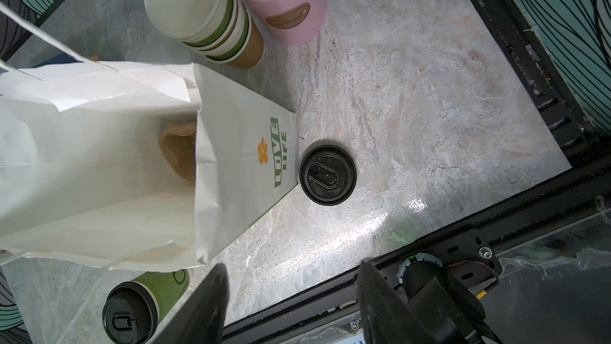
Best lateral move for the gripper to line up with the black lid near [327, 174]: right.
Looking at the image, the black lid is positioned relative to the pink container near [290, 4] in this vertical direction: down.
